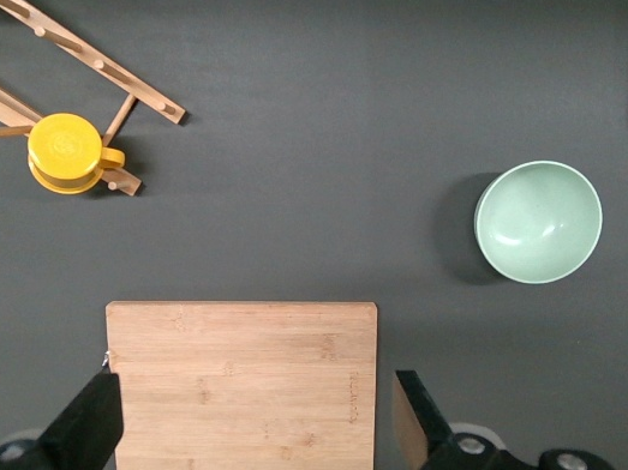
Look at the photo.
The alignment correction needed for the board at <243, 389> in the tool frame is 1.8 in to the left and 7.0 in down.
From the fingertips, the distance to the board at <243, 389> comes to 17.4 in.
